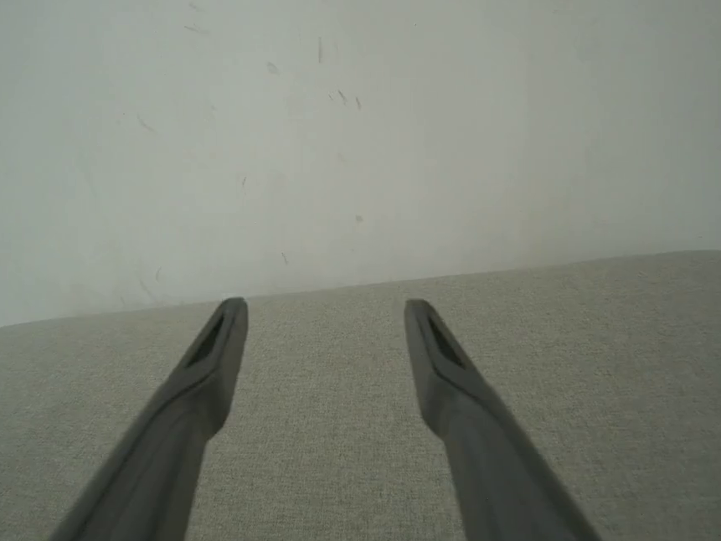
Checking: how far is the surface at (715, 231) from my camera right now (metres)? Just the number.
0.54

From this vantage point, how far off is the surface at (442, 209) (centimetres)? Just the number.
56

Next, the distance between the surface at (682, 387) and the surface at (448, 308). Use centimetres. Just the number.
18

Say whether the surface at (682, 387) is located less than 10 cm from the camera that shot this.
no

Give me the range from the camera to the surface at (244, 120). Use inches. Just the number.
21

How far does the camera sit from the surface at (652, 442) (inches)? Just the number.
9

